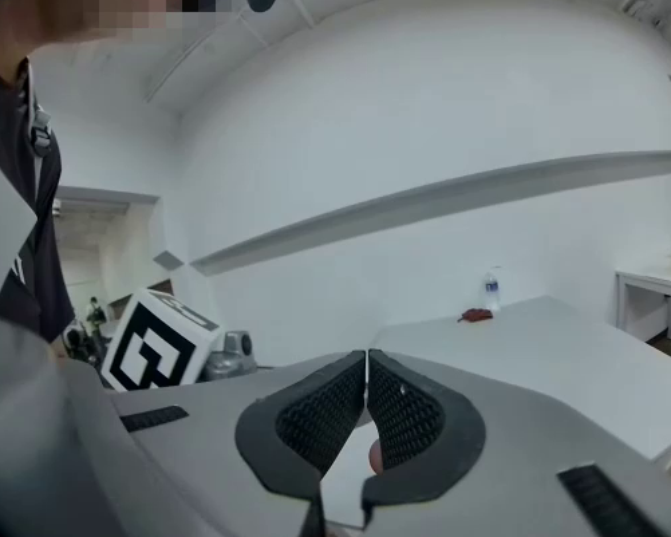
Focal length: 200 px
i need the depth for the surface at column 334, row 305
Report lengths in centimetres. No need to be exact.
117cm
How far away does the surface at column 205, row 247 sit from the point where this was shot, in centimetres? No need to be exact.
140cm
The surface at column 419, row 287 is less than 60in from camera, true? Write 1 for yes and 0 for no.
1
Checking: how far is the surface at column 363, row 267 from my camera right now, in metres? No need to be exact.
1.07m
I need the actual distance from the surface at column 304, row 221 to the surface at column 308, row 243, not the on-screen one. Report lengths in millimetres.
164mm
